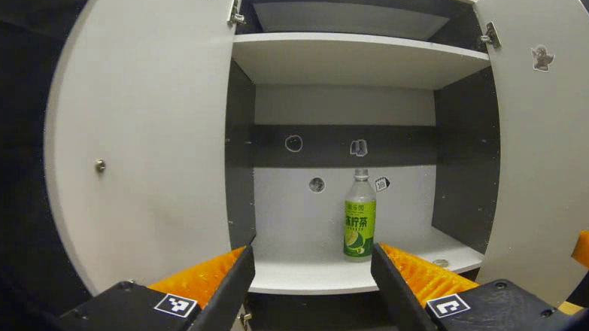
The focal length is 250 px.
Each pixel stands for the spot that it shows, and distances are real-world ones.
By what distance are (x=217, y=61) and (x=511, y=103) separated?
463 mm

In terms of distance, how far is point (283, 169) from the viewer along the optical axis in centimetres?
58.8

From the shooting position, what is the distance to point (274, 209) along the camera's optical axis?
0.598 meters

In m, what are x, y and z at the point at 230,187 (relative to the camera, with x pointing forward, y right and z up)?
(0.406, -0.111, -0.045)

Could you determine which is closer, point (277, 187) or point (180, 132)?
point (180, 132)

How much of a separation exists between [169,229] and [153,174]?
0.058m

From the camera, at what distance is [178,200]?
0.205m

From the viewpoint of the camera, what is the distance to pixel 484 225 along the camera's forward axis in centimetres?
35.3

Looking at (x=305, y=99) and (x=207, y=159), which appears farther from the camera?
(x=305, y=99)

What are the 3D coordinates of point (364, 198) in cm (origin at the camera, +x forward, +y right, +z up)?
(43.0, 12.8, -7.3)

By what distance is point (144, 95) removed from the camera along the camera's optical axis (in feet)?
0.476

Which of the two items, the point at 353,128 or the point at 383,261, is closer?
the point at 383,261

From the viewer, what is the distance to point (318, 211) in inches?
23.39

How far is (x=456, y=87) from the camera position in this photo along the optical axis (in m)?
0.440

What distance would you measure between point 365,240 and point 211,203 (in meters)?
0.304

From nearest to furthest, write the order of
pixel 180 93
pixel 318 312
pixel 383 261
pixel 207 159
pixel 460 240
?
pixel 383 261 → pixel 180 93 → pixel 207 159 → pixel 460 240 → pixel 318 312

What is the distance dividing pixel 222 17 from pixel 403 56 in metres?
0.308

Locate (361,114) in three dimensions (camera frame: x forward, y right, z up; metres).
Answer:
(0.572, 0.167, 0.143)

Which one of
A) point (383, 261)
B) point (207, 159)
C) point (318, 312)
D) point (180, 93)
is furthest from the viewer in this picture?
point (318, 312)

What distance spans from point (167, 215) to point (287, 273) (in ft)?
0.988

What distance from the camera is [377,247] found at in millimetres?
147

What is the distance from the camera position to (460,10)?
0.312m

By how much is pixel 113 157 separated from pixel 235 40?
0.953 ft
